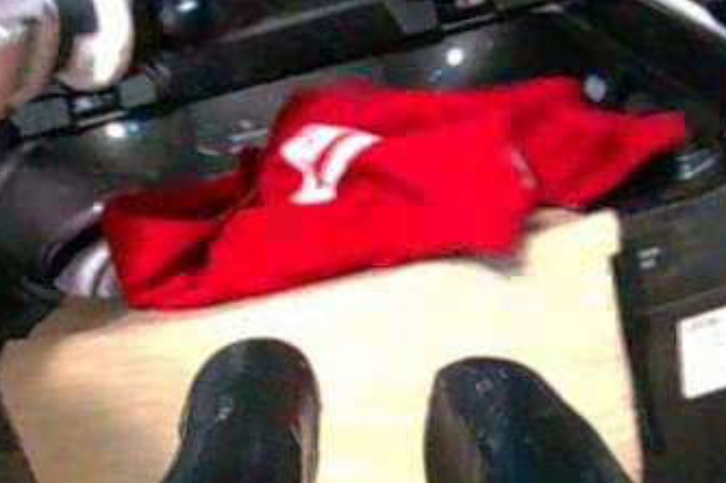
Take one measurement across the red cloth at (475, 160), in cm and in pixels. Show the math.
Real size ~ 31.7 cm
Endpoints: (106, 224), (682, 125)
Size in the image = sqrt((682 - 106)**2 + (224 - 125)**2) = 584 px
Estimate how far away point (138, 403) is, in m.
0.444
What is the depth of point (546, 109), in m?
0.438
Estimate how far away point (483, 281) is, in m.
0.420
